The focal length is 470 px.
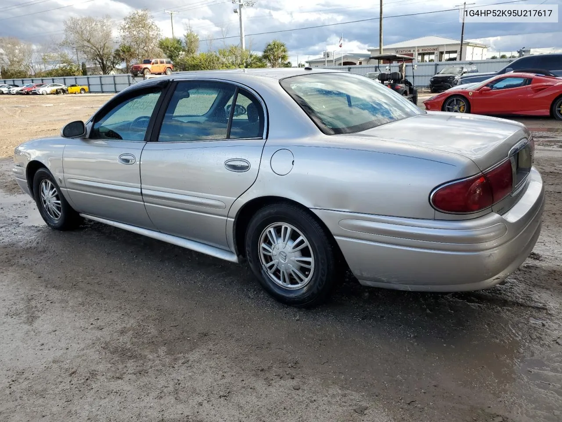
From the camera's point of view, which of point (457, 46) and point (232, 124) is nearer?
point (232, 124)

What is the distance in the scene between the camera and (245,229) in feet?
10.8

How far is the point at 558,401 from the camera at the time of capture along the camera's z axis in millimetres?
2176

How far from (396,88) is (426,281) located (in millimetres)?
12008

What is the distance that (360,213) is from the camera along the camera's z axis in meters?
2.60

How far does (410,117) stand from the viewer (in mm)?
3545

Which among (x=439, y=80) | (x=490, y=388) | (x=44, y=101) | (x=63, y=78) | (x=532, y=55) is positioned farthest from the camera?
(x=63, y=78)

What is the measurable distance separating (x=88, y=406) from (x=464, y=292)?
95.7 inches

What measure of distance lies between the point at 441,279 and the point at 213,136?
70.7 inches

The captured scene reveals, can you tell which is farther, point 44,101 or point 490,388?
point 44,101

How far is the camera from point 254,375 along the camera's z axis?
2.50 meters

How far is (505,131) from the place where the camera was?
10.0 feet

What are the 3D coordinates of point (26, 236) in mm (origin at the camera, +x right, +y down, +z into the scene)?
(-2691, 267, 4977)

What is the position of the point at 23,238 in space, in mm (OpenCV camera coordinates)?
(-2687, 286, 4910)

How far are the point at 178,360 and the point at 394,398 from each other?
1.20 metres

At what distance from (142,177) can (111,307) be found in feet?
3.35

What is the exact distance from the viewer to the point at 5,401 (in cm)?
240

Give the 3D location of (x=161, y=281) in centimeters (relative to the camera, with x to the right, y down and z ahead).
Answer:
(-94, 55, 372)

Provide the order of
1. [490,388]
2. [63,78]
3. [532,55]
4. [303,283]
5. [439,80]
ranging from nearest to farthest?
[490,388] < [303,283] < [532,55] < [439,80] < [63,78]

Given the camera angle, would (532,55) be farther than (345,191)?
Yes

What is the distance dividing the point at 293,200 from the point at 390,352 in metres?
1.03

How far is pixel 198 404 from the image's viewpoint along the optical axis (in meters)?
2.30

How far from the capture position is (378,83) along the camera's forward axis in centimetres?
405
